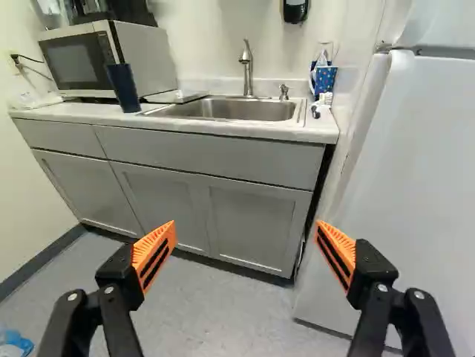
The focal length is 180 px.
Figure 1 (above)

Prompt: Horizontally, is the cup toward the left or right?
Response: left

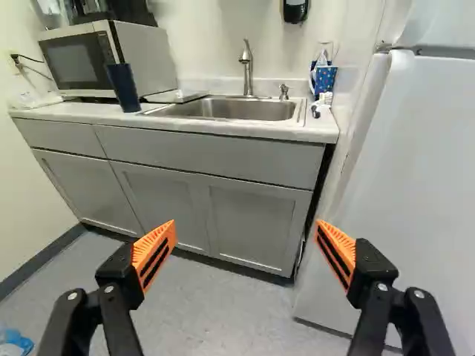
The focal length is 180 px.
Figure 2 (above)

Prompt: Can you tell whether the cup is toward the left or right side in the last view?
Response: left

